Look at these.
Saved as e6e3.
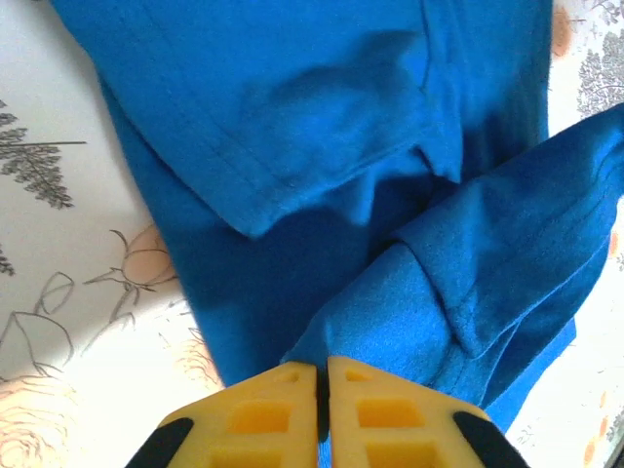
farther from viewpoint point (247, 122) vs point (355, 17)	point (355, 17)
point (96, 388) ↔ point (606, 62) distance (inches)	15.4
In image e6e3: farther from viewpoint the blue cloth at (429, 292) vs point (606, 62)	point (606, 62)
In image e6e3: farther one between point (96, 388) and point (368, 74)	point (368, 74)
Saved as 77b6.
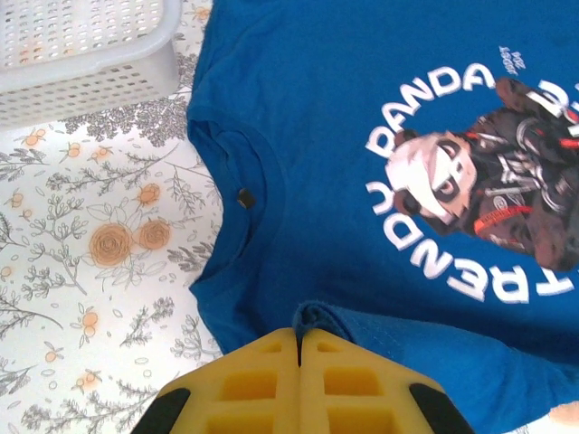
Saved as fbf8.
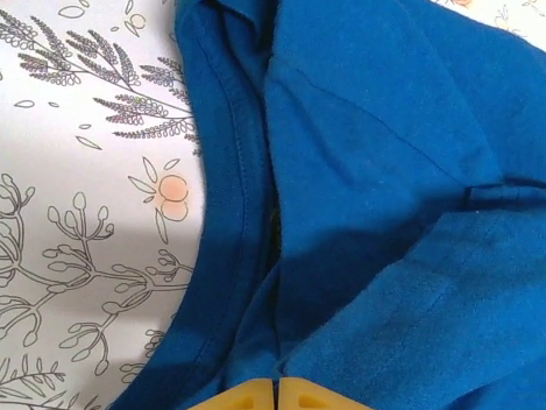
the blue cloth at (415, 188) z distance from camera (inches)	7.2
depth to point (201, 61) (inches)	6.9
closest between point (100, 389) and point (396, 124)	point (100, 389)
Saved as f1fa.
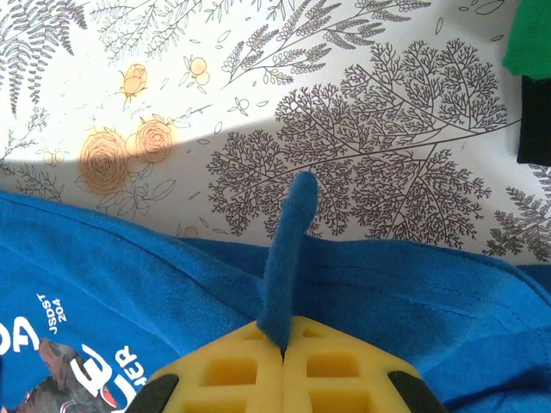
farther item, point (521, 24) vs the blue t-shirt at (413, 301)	blue t-shirt at (413, 301)
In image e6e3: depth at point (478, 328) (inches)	5.1
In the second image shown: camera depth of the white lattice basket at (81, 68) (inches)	9.4
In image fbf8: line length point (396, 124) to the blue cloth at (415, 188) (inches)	1.0
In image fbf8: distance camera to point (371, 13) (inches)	7.0
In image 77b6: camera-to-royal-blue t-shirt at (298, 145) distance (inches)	12.7
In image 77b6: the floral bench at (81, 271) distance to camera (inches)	12.2
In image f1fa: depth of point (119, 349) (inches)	8.8
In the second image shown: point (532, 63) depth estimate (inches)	13.1
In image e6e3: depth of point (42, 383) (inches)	3.7
